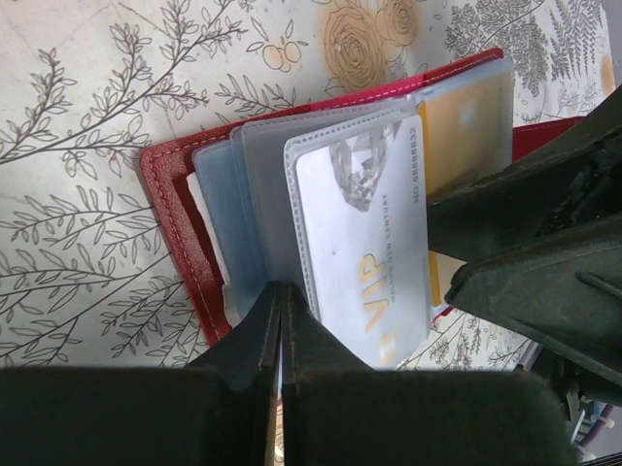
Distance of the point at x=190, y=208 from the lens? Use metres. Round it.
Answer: 0.13 m
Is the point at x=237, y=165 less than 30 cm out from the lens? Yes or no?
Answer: yes
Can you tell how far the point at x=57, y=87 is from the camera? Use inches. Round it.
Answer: 4 in
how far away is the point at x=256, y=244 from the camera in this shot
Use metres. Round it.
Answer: 0.14 m
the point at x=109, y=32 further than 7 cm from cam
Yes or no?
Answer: yes
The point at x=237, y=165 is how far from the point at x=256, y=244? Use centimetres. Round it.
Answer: 3 cm
